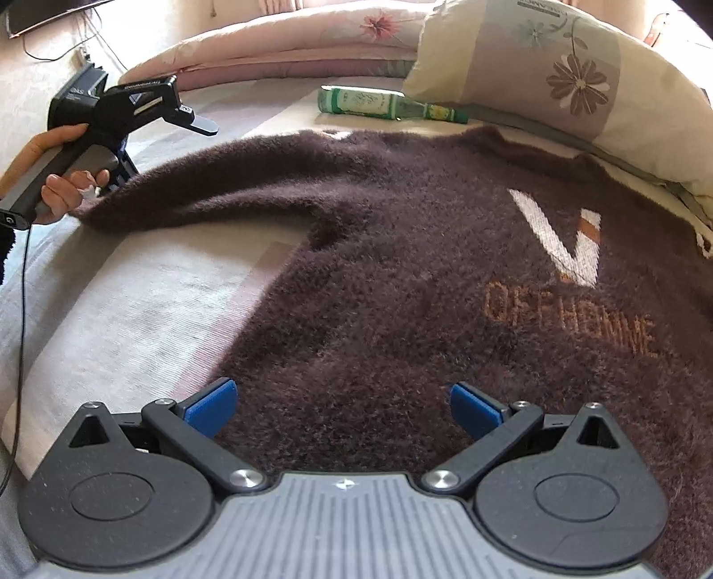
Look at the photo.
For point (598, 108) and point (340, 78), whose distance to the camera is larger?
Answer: point (340, 78)
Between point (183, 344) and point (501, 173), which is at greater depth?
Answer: The more distant is point (501, 173).
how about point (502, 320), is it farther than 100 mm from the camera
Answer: Yes
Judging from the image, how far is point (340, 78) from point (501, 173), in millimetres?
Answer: It comes to 557 mm.
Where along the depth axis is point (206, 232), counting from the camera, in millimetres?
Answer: The camera is 285 mm from point (206, 232).
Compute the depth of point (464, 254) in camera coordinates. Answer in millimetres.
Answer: Roughly 227 mm from the viewpoint.
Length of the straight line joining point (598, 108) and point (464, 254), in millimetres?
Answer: Somewhere around 399 mm.
